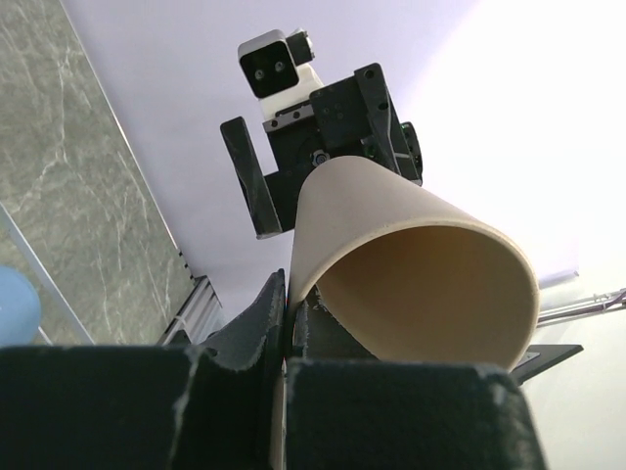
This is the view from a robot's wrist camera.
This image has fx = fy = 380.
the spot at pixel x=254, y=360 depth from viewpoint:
68 millimetres
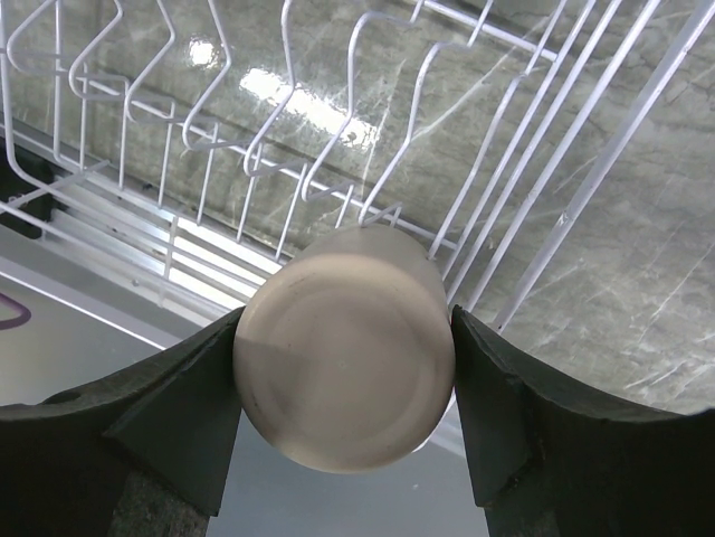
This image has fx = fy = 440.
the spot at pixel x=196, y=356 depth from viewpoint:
100 millimetres
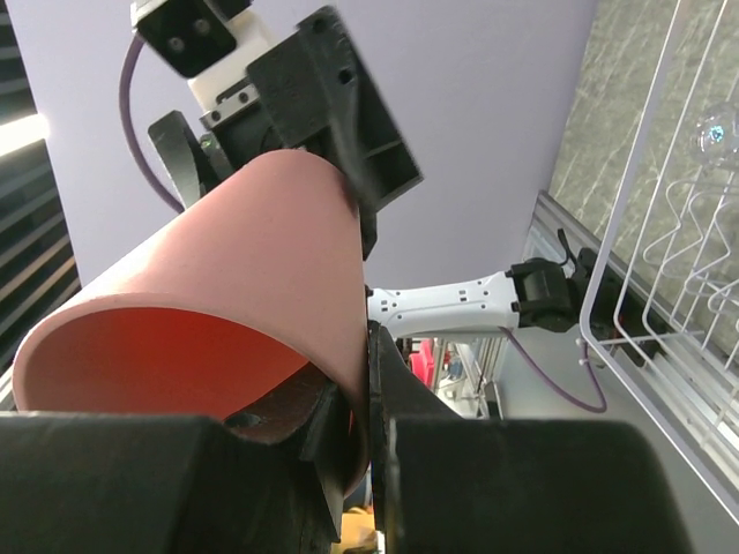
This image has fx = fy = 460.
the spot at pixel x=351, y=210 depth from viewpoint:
179 millimetres
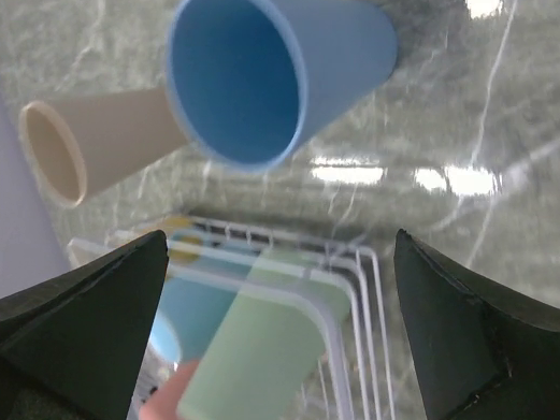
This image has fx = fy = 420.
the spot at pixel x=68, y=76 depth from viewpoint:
522 millimetres
